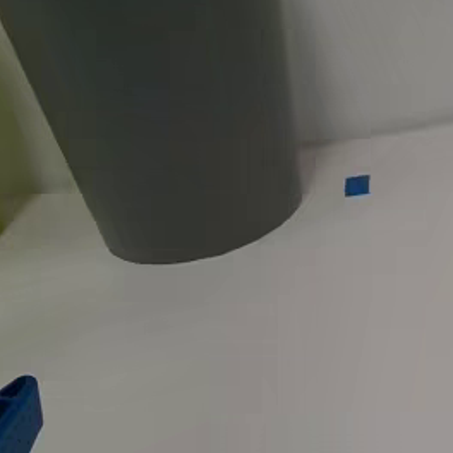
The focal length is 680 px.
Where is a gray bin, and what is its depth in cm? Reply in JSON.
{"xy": [162, 57], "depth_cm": 39.5}
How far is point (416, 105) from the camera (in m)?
0.601
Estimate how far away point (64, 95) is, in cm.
41.5
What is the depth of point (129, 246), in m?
0.468
